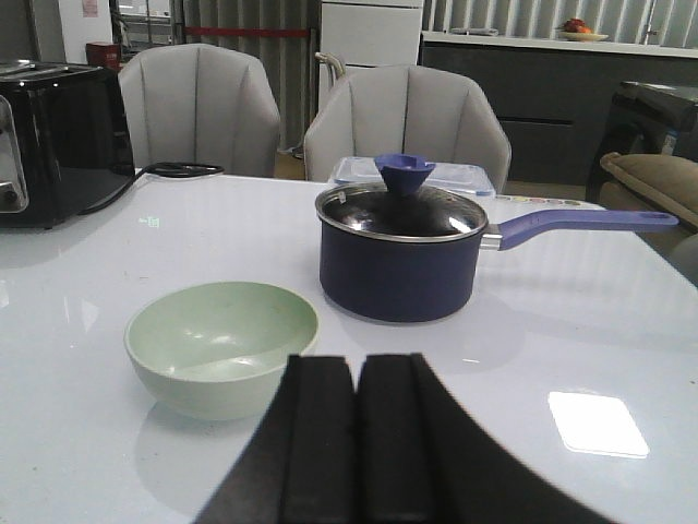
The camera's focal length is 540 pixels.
How far into the scene is the spot at x=650, y=432, counting from the camera?
Answer: It's about 0.391 m away.
Which sits further from the lens, the long purple handle near x=578, y=225 or the spot at x=21, y=424?
Answer: It would be the long purple handle near x=578, y=225.
how far away is the green bowl near x=220, y=346 from the camera in this shot
Answer: The depth is 0.449 m.
What's the spatial distance between the long purple handle near x=578, y=225 and the spot at x=460, y=289?
Answer: Just about 0.129 m.
Tell me the distance between the spot at x=650, y=432 and the green bowl near x=220, y=346.
Answer: roughly 0.333 m
Say the depth of the spot at x=184, y=173.
Answer: I'd say 0.908 m.
Could you estimate how far the spot at x=247, y=195 is from the camera?
Answer: Depth: 0.832 m.
What is the depth value of the spot at x=82, y=421?
Answer: The spot at x=82, y=421 sits about 0.368 m away.
